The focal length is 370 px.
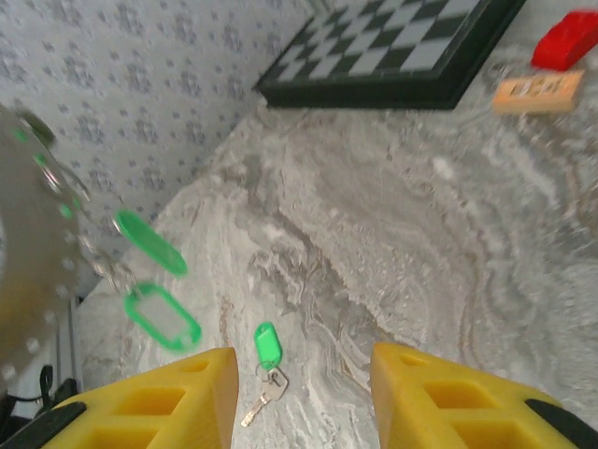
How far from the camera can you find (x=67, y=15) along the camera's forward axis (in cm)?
53.3

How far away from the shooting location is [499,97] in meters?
0.32

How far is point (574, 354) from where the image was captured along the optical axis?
7.87 inches

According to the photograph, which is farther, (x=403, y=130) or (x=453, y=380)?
(x=403, y=130)

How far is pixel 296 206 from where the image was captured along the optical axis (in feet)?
1.40

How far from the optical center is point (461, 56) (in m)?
0.35

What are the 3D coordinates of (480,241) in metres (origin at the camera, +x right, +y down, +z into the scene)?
(0.134, 0.013, 0.269)

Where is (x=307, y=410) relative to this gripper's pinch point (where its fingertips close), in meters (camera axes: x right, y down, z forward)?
(0.005, 0.104, 0.180)

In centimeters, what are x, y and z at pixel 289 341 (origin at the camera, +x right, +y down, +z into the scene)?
(-1.0, 10.2, 31.9)

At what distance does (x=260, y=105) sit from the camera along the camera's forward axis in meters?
0.66

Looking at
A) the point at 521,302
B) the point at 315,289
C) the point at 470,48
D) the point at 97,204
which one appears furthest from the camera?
the point at 97,204

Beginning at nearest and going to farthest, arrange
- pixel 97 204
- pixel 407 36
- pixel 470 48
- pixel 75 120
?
pixel 470 48 < pixel 407 36 < pixel 75 120 < pixel 97 204

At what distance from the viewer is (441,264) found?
0.28 m

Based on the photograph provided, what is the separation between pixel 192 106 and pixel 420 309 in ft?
1.86

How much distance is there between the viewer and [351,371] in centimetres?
27.0

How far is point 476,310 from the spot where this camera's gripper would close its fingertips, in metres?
0.19

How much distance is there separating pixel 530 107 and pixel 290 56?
40.1 cm

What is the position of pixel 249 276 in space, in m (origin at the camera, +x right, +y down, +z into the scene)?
(-0.056, 0.057, 0.403)

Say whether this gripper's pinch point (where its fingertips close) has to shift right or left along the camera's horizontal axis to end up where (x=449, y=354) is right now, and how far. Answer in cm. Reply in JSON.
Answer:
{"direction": "right", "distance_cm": 9.7}

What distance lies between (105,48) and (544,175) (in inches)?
24.50

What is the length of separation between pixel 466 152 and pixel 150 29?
1.776 ft

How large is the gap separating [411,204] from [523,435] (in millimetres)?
284

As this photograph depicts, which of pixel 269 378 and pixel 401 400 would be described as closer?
pixel 401 400

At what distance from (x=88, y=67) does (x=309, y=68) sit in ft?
1.15

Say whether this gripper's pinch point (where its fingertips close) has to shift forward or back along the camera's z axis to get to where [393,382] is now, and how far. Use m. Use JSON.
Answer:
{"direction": "back", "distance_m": 0.021}

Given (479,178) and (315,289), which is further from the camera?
(315,289)

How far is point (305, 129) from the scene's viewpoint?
51.3cm
